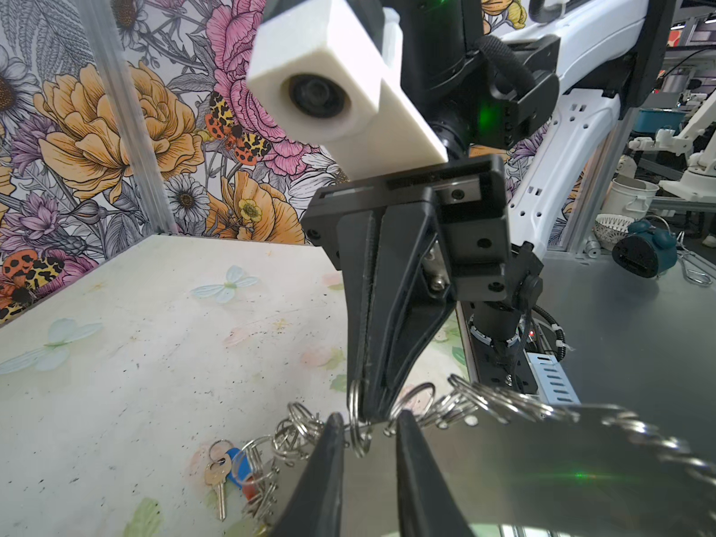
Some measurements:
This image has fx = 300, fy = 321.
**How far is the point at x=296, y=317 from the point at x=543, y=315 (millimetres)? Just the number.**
401

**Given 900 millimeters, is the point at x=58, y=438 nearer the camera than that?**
Yep

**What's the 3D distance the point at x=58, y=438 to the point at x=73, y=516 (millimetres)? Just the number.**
96

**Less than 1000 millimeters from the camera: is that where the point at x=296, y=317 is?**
Yep

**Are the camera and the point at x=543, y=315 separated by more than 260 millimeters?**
Yep

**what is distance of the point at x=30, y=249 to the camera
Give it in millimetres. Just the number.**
555

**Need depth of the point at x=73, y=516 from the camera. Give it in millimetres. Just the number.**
288

